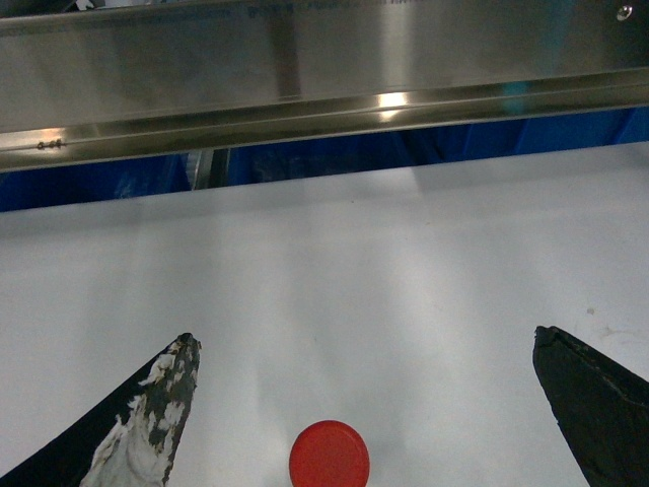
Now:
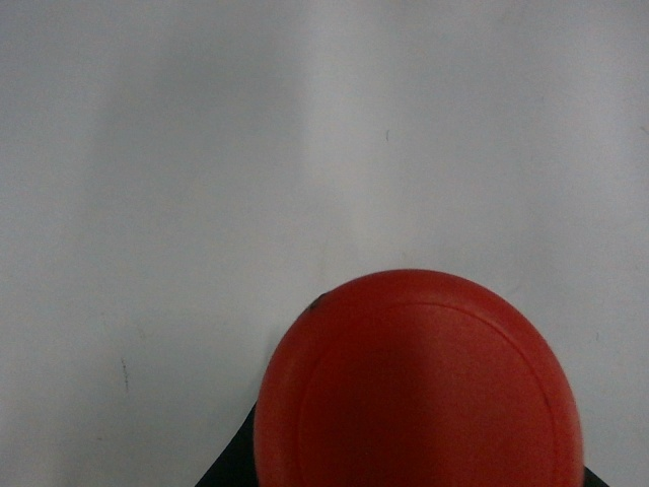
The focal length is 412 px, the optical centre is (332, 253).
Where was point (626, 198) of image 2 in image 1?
[427, 361]
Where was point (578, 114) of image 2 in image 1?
[399, 322]
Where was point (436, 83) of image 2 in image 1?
[329, 322]
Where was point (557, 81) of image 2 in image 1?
[387, 306]
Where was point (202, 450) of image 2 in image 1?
out of view
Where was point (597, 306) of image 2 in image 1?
[420, 421]
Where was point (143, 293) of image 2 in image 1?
[206, 467]
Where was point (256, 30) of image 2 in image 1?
[236, 314]
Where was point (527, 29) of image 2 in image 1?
[369, 281]
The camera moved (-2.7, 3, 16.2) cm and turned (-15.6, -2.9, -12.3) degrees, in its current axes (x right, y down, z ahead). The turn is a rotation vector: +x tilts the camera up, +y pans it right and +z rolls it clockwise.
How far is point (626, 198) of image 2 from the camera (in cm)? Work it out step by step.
Match in image 1: (427, 361)
Lens distortion: small
With the camera's turn undone = (427, 361) rotated by (15.6, 2.9, 12.3) degrees = (432, 267)
Shift in x = 432 - 626 = -194 px
Pixels from centre = 432 - 332 = 100 px
Depth = (focal length * move right - pixels from centre * move ahead) / shift = (412 * (-2.7) - 100 * 16.2) / (-194) = (-1112.4 - 1620) / (-194) = -2732.4 / (-194) = 14.1 cm
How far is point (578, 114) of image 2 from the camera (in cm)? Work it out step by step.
Match in image 1: (399, 322)
Lens distortion: small
With the camera's turn undone = (399, 322) rotated by (15.6, 2.9, 12.3) degrees = (415, 225)
Shift in x = 415 - 578 = -163 px
Pixels from centre = 415 - 332 = 83 px
Depth = (focal length * move right - pixels from centre * move ahead) / shift = (412 * (-2.7) - 83 * 16.2) / (-163) = (-1112.4 - 1344.6) / (-163) = -2457 / (-163) = 15.1 cm
